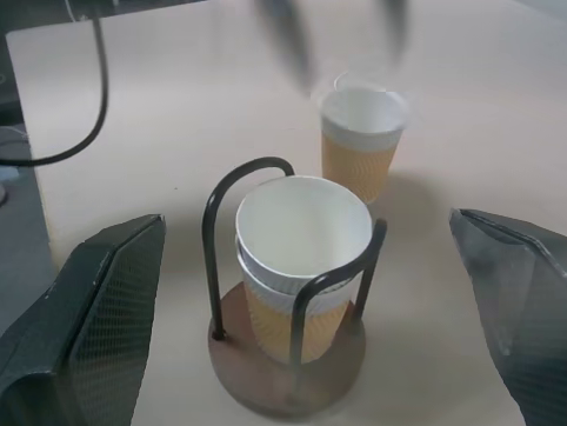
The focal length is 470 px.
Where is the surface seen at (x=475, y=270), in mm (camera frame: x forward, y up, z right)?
(94, -11, 38)

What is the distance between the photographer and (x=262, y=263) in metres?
0.222

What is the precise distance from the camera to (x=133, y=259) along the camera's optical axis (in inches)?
3.19

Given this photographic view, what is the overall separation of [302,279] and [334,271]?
0.048ft

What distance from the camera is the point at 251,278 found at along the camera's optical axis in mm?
232

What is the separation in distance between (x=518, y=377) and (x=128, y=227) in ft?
0.241

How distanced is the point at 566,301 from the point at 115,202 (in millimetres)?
368

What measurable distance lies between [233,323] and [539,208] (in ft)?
0.936

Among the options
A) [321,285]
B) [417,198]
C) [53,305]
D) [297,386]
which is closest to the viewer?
[53,305]

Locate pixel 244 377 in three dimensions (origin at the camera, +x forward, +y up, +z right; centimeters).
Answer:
(28.3, -9.9, -2.4)

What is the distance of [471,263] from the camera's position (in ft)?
0.313

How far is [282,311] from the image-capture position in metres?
0.234

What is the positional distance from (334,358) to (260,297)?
0.086 meters

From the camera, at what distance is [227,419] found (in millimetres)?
273

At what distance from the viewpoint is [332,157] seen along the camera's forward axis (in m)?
0.370

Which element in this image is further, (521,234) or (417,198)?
(417,198)

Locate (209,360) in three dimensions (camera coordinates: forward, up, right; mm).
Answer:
(296, -93, -47)

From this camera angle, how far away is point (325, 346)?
0.915ft

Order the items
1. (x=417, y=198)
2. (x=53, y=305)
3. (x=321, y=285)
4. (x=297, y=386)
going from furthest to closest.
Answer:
(x=417, y=198) > (x=297, y=386) > (x=321, y=285) > (x=53, y=305)

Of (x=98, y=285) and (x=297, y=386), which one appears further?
(x=297, y=386)

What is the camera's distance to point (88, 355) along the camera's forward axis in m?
0.064

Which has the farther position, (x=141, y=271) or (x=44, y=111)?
(x=44, y=111)

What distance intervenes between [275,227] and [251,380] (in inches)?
4.16
